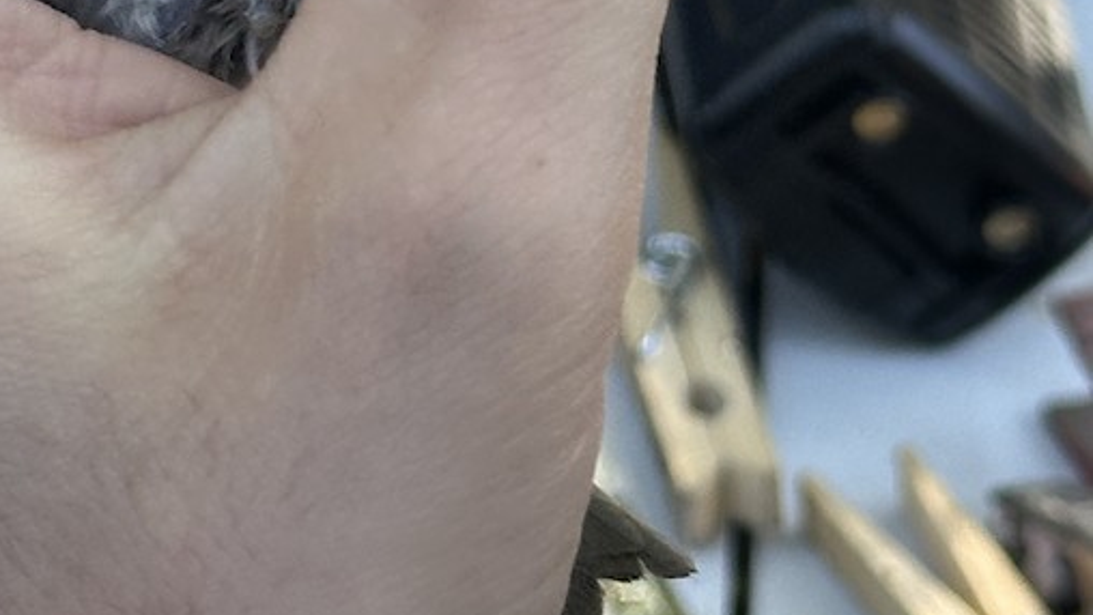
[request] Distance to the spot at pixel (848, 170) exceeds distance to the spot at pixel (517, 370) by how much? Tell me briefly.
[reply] Depth difference is 134 mm.
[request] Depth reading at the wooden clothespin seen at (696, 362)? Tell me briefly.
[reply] I'd say 549 mm.
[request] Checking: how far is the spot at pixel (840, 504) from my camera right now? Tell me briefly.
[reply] Estimated at 533 mm.
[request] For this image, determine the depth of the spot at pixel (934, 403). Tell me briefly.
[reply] Close to 558 mm.
